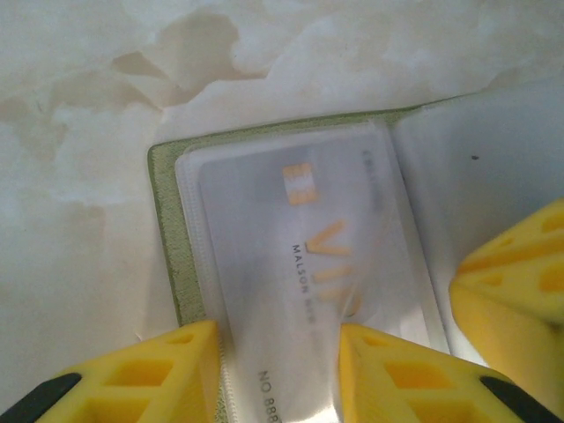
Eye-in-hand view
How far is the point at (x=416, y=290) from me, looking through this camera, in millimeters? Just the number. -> 106
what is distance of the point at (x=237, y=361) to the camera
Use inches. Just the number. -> 3.8
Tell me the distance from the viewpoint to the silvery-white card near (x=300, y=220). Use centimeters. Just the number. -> 10.2
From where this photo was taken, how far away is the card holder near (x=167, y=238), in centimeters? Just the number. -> 9.9
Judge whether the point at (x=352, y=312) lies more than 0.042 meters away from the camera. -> yes
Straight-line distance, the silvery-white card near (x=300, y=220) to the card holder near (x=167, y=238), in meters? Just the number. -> 0.038
